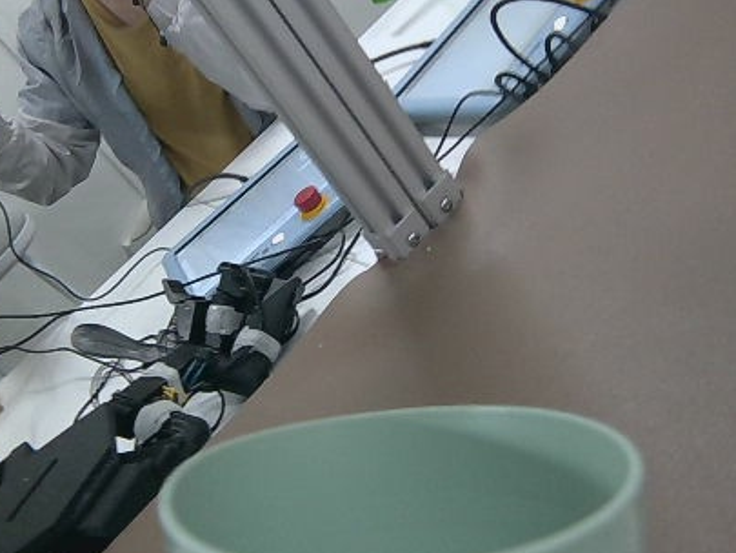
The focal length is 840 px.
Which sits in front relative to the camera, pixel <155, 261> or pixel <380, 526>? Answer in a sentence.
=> Between pixel <155, 261> and pixel <380, 526>, the one more in the foreground is pixel <380, 526>.
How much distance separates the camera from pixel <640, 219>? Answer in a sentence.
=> The estimated depth of pixel <640, 219> from the camera is 456 millimeters.
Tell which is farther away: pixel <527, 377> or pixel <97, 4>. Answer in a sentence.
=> Of pixel <527, 377> and pixel <97, 4>, the one sitting further away is pixel <97, 4>.
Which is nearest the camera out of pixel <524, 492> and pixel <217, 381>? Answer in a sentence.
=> From the camera's viewpoint, the closer of pixel <524, 492> and pixel <217, 381> is pixel <524, 492>.
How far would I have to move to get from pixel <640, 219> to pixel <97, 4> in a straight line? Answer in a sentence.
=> The Euclidean distance from pixel <640, 219> to pixel <97, 4> measures 1053 millimeters.
